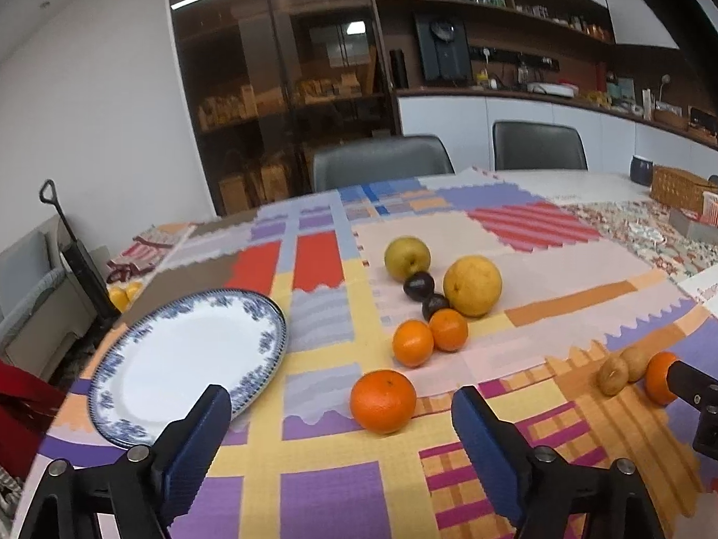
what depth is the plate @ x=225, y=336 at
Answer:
0.293m.
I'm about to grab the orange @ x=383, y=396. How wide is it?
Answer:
0.039m.
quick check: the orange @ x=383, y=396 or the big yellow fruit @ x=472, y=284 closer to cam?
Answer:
The orange.
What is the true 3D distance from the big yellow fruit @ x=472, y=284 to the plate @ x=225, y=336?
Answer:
0.228m.
